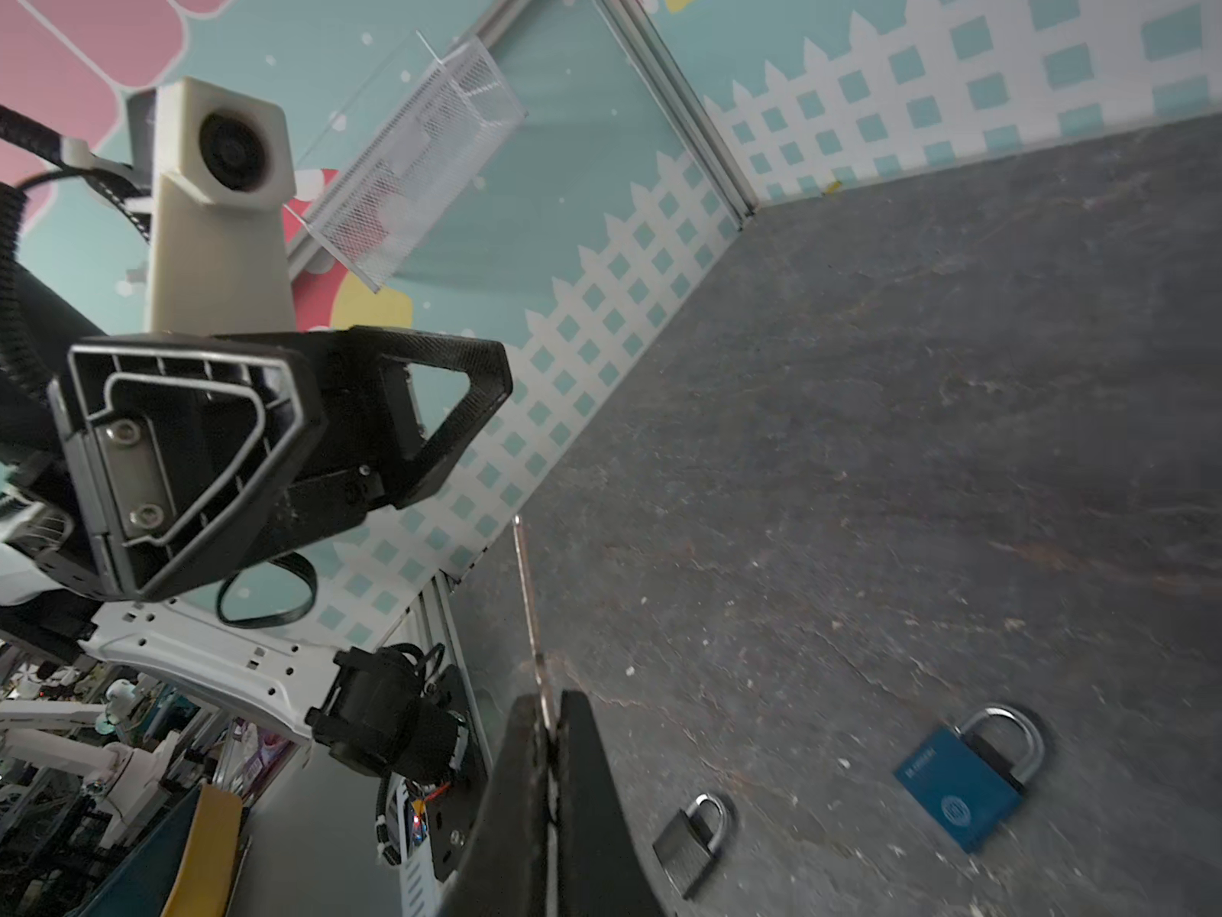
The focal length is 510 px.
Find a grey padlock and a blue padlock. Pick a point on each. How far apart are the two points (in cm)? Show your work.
Grey padlock: pixel (690, 845), depth ≈ 30.6 cm
Blue padlock: pixel (964, 794), depth ≈ 23.6 cm
Gap in the image plane ≈ 13.1 cm
Depth gap = 30.6 - 23.6 = 7.0 cm
Distance = √(gap in the image plane² + depth gap²) = √(13.1² + 7.0²) = 14.9 cm
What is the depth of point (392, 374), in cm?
19.0
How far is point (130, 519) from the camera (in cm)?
13.0
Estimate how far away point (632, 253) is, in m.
0.797
